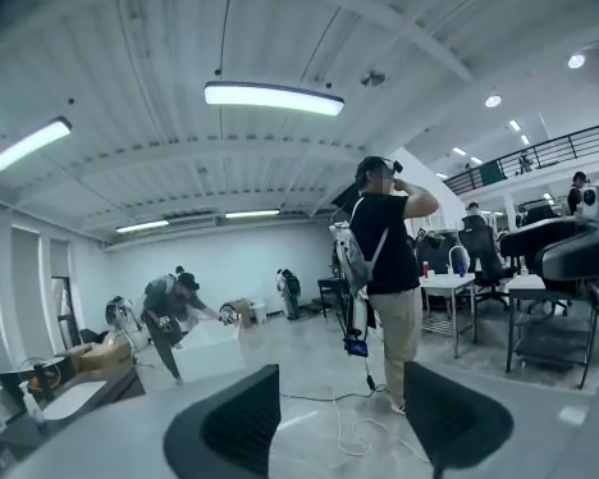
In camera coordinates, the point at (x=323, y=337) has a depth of 2.8 m.
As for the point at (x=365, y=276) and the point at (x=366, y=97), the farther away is the point at (x=366, y=97).
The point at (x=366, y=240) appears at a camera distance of 1.0 m.
